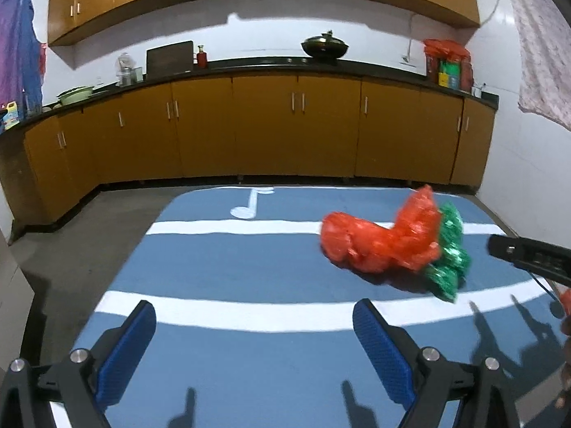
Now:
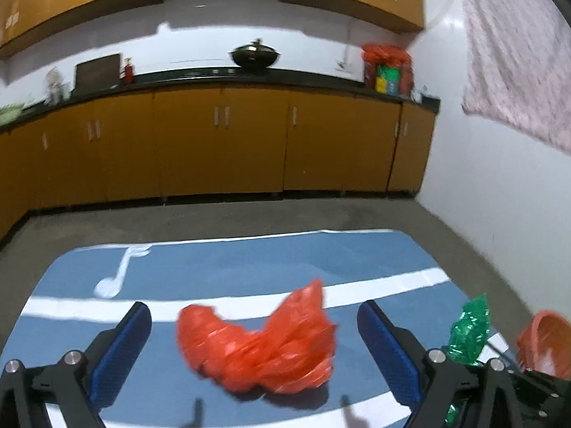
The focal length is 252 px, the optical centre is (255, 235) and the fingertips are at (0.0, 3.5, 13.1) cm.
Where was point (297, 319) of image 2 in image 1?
[421, 206]
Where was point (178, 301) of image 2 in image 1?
[313, 221]
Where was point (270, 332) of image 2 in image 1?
[400, 221]
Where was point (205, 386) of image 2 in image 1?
[346, 273]
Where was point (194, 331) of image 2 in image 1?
[341, 225]
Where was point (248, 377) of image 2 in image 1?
[387, 253]
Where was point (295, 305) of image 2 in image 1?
[418, 198]
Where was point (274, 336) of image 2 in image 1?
[404, 220]
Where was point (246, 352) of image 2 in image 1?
[385, 234]
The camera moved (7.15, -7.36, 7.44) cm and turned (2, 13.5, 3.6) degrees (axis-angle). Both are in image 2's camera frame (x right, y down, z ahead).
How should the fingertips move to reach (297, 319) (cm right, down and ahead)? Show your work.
In image 1: (421, 206)
Lens distortion: too large to triangulate
Depth by eye ≈ 13.8 cm
Right of the camera ≈ 2.4 cm
Down from the camera ≈ 4.8 cm
From the fingertips = (right, down, depth) − fingertips = (2.4, 4.8, 13.8) − (0.0, 3.5, 13.1) = (2.4, 1.3, 0.7) cm
Between the fingers? maybe
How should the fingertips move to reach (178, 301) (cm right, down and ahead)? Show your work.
In image 1: (313, 221)
Lens distortion: too large to triangulate
Depth by eye ≈ 23.7 cm
Right of the camera ≈ -7.7 cm
Down from the camera ≈ 6.6 cm
From the fingertips = (right, down, depth) − fingertips = (-7.7, 6.6, 23.7) − (0.0, 3.5, 13.1) = (-7.7, 3.1, 10.6) cm
Between the fingers? no
